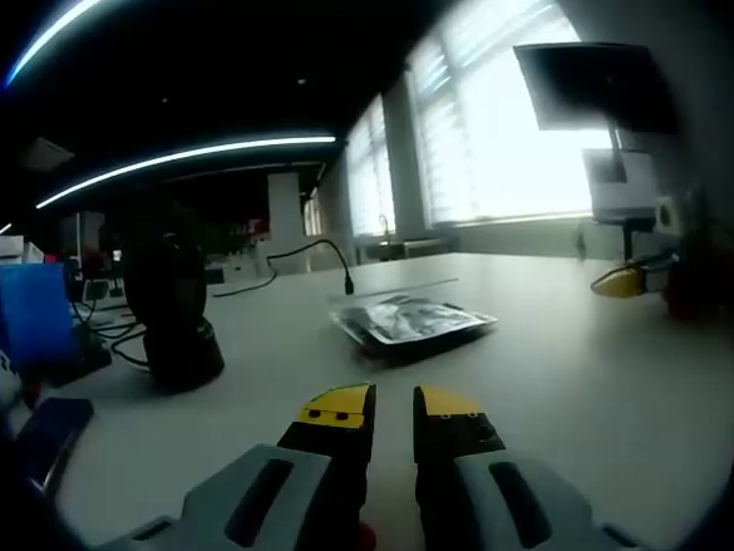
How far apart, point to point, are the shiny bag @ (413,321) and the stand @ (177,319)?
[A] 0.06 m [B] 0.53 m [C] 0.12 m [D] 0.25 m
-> D
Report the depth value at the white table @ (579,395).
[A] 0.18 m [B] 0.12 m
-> B
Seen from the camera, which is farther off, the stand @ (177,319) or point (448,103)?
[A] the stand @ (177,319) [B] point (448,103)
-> B
